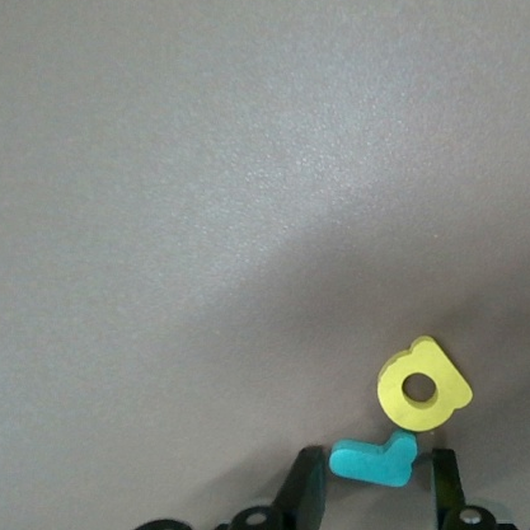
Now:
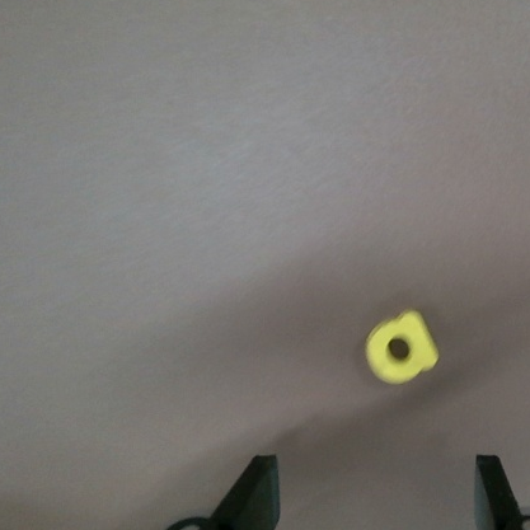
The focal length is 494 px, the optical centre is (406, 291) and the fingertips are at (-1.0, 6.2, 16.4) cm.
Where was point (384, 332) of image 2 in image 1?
[395, 370]
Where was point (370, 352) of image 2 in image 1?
[382, 396]
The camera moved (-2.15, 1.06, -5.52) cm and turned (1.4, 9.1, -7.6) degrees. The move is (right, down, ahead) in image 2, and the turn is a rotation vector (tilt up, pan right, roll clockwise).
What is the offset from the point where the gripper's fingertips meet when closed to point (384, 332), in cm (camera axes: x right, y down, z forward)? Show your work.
In image 1: (395, 370)
Lens distortion: small
Corrected for the turn = (395, 370) rotated by (-1.4, -9.1, 7.6) degrees = (304, 376)
Shift in x = 304 - 384 = -80 px
Pixels from centre = 304 - 406 = -102 px
Depth = (focal length × move right - pixels from centre × move ahead) / shift = (494 × (-2.15) - (-102) × (-5.52)) / (-80) = (-1062.1 - 563.04) / (-80) = -1625.14 / (-80) = 20.3 cm
Right of the camera = (x - centre x) × depth / focal length = (384 - 406) × 20.3 / 494 = -0.9 cm
Down from the camera = (y - centre y) × depth / focal length = (332 - 291) × 20.3 / 494 = 1.7 cm
From the fingertips = (right, down, depth) - fingertips = (-0.9, 1.7, 20.3) - (-1.0, 6.2, 16.4) = (0.1, -4.5, 3.9) cm
Would the fingertips close on that exact spot? no
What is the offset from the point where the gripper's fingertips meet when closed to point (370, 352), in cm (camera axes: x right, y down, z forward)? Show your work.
In image 1: (382, 396)
Lens distortion: small
Corrected for the turn = (382, 396) rotated by (-1.4, -9.1, 7.6) degrees = (287, 402)
Shift in x = 287 - 370 = -83 px
Pixels from centre = 287 - 406 = -119 px
Depth = (focal length × move right - pixels from centre × move ahead) / shift = (494 × (-2.15) - (-119) × (-5.52)) / (-83) = (-1062.1 - 656.88) / (-83) = -1718.98 / (-83) = 20.7 cm
Right of the camera = (x - centre x) × depth / focal length = (370 - 406) × 20.7 / 494 = -1.5 cm
Down from the camera = (y - centre y) × depth / focal length = (352 - 291) × 20.7 / 494 = 2.6 cm
From the fingertips = (right, down, depth) - fingertips = (-1.5, 2.6, 20.7) - (-1.0, 6.2, 16.4) = (-0.5, -3.6, 4.3) cm
Would the fingertips close on that exact spot? no
